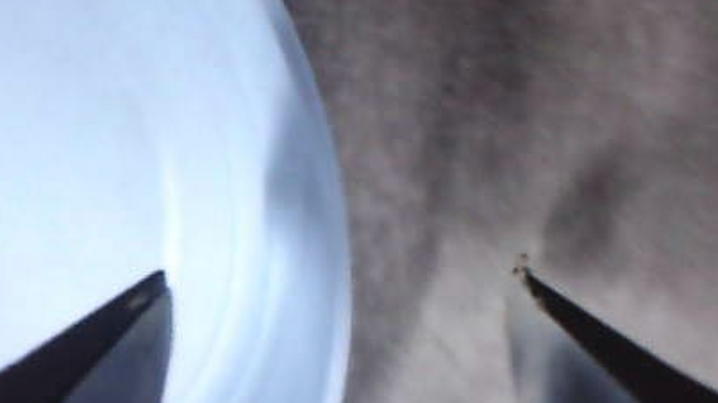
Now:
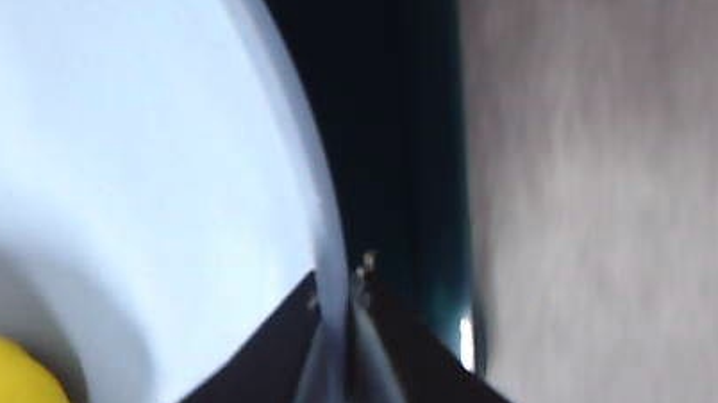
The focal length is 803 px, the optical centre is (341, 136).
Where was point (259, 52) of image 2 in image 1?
moved
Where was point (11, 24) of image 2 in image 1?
out of view
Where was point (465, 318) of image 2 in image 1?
out of view
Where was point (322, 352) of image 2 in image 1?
on the gripper
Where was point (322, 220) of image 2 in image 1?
moved
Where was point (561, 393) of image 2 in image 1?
out of view
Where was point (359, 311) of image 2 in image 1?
on the gripper
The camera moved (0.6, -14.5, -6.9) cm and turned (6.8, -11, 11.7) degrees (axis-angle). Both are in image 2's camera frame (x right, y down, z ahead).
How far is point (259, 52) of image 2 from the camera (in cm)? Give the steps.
Same point in image 1: it moved, so can't triangulate
Estimated depth ≈ 10.9 cm
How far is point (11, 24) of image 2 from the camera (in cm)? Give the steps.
Same point in image 1: out of view, so can't triangulate
Estimated depth ≈ 16.6 cm
